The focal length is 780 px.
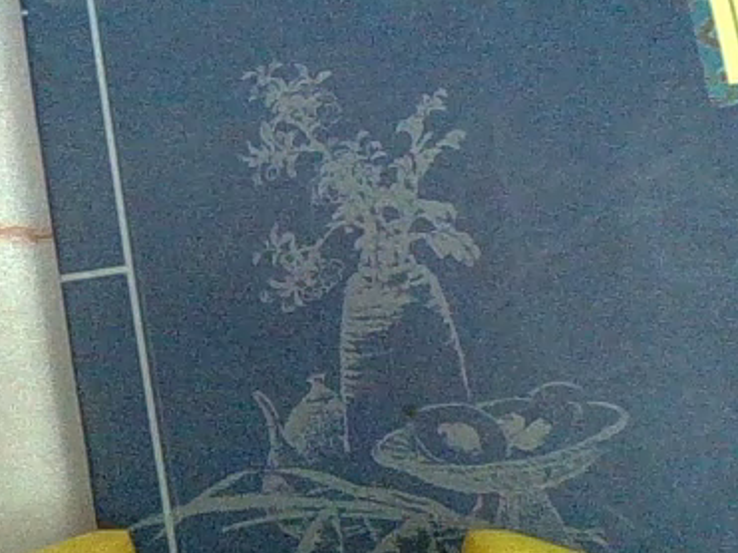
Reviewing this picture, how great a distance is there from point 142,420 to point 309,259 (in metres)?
0.03

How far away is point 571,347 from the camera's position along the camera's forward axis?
98mm

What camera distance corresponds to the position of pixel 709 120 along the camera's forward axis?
0.10 metres

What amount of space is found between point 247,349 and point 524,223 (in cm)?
3.7

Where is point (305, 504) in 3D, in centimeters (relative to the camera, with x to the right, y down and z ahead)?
(-0.8, 2.7, 9.1)

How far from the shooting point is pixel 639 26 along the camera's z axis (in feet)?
0.33

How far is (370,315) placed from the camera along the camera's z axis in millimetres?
94

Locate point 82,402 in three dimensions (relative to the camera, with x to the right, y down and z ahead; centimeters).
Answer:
(-3.5, 1.5, 9.1)

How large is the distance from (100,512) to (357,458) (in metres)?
0.03

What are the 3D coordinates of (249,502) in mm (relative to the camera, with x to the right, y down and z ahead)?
(-14, 26, 90)

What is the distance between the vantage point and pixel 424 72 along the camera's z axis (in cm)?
9.8

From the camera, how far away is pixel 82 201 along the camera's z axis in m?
0.09

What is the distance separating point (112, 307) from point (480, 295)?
44 millimetres

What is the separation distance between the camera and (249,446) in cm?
9.1

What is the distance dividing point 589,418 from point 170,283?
5.3 cm

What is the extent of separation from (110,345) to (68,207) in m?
0.02

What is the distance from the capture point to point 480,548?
0.09 meters

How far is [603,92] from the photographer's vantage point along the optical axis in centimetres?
10.0
